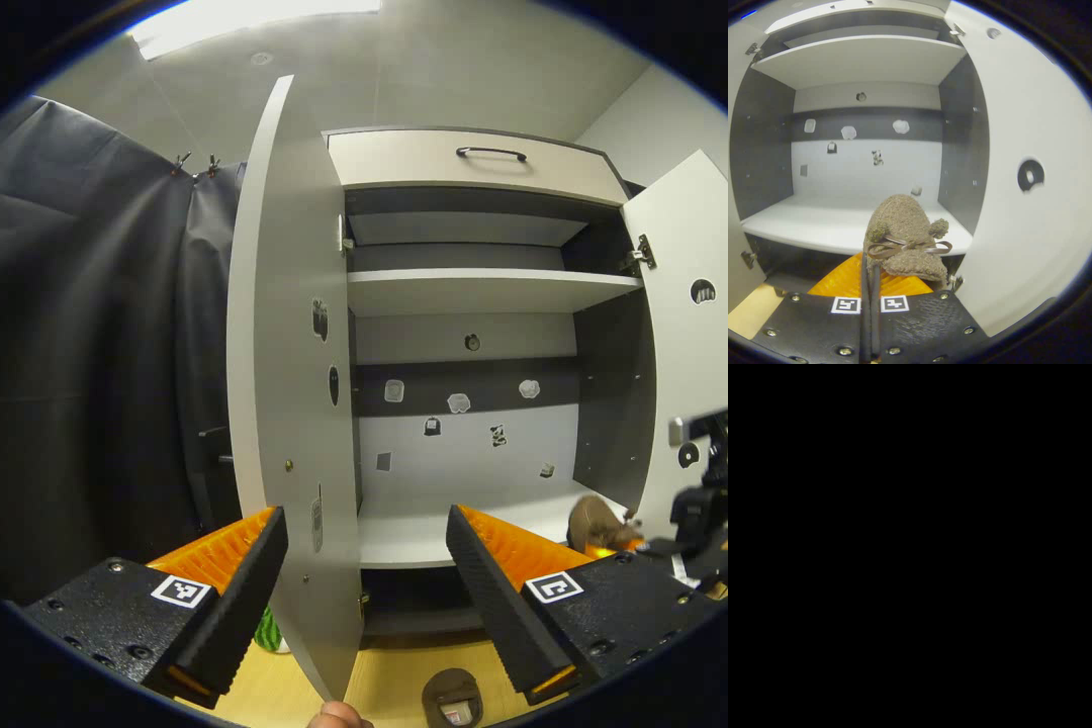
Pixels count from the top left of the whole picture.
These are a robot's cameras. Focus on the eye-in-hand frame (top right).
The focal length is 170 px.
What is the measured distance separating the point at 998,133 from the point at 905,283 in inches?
9.44

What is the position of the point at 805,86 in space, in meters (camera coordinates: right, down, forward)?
(-0.318, -0.374, 0.371)

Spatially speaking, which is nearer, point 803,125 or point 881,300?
point 881,300

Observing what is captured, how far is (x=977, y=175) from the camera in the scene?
0.29 m

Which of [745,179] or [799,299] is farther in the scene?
[745,179]

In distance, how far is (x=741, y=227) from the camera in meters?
0.18

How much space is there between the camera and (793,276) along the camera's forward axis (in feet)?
1.11

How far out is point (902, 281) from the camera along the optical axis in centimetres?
9.4

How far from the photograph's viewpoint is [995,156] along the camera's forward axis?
0.739 feet

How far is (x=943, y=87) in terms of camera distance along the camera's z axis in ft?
1.35

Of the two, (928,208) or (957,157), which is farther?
(928,208)

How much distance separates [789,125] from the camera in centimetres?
37.9

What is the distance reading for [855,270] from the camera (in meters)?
0.10

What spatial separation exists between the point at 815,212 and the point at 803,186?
0.572 feet

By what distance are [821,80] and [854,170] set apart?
353 mm

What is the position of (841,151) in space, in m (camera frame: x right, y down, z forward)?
(-0.201, -0.106, 0.452)

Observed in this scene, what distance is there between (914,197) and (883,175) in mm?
128
